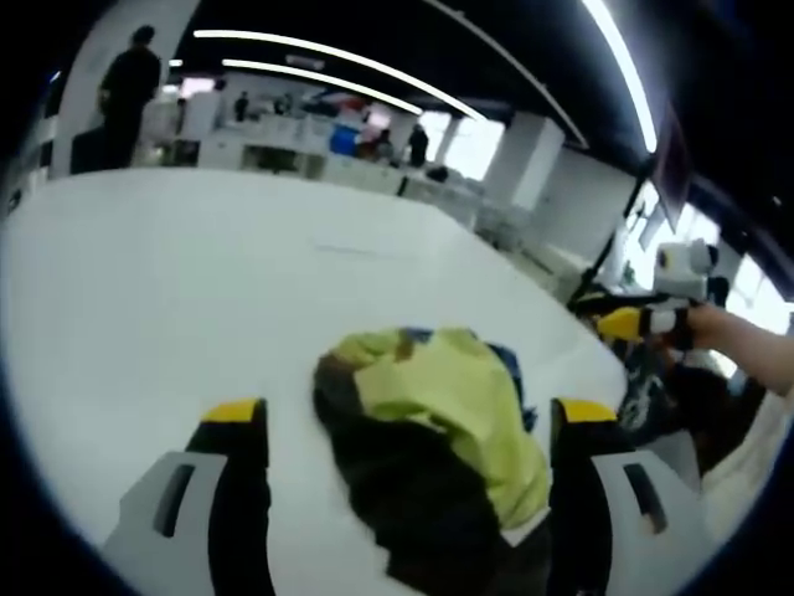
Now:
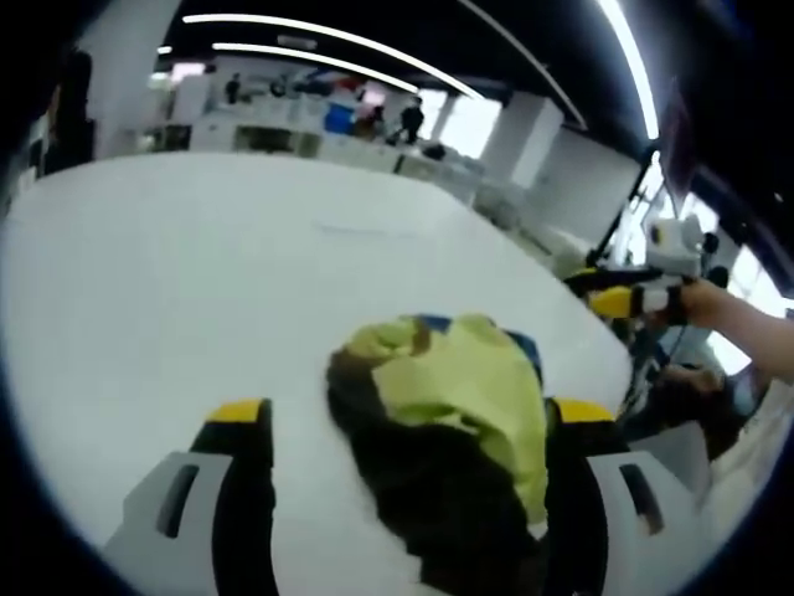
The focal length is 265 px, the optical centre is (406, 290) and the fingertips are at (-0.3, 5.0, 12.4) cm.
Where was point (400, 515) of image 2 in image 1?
[377, 513]
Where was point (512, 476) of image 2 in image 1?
[485, 480]
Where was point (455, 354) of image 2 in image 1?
[435, 362]
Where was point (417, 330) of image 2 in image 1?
[401, 340]
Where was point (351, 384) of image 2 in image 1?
[335, 386]
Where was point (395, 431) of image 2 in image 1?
[373, 431]
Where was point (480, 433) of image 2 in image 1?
[455, 438]
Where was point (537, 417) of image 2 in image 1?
[513, 425]
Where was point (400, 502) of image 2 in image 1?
[376, 499]
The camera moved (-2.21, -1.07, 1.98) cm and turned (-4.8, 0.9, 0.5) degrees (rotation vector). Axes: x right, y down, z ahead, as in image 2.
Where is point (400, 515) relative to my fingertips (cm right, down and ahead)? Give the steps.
Same point in image 1: (377, 513)
Lens distortion: too large to triangulate
Depth: about 14.4 cm
Right of the camera: about -0.5 cm
Down from the camera: about 16.8 cm
From the fingertips = (right, down, depth) - fingertips = (-0.5, 16.8, 14.4) - (-0.3, 5.0, 12.4) = (-0.2, 11.8, 2.0) cm
Is that point where the fingertips would close? no
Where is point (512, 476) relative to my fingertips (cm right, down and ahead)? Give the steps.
Same point in image 1: (485, 480)
Lens distortion: too large to triangulate
Depth: about 18.1 cm
Right of the camera: about 9.6 cm
Down from the camera: about 16.7 cm
From the fingertips = (right, down, depth) - fingertips = (9.6, 16.7, 18.1) - (-0.3, 5.0, 12.4) = (9.9, 11.7, 5.7) cm
Is that point where the fingertips would close? no
